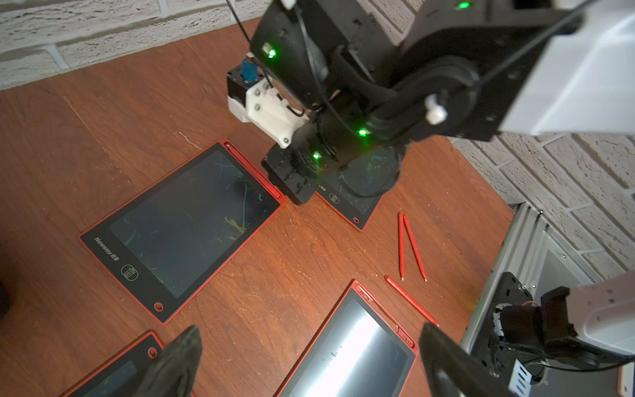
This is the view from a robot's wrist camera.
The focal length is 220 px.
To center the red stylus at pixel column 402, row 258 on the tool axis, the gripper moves 154 mm to the right and 164 mm down.
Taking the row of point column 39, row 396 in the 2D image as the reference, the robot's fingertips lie above it.
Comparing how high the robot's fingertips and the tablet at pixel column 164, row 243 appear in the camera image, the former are lower.
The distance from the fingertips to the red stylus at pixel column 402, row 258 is 330 mm.
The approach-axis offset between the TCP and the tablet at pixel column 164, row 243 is 174 mm.
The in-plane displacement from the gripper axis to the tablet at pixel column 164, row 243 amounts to 193 mm to the left and 85 mm down.
